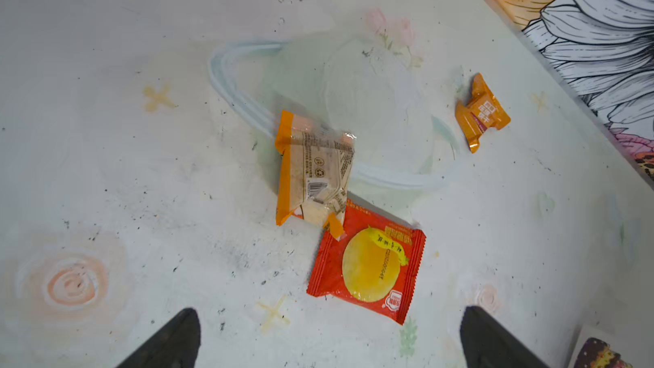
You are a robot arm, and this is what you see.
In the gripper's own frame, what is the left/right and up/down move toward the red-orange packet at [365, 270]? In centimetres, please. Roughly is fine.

3 centimetres to the right, then 10 centimetres down

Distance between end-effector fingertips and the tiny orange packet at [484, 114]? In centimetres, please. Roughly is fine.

~30 centimetres

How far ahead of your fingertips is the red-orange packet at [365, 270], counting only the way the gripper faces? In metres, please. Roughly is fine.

~0.12 metres

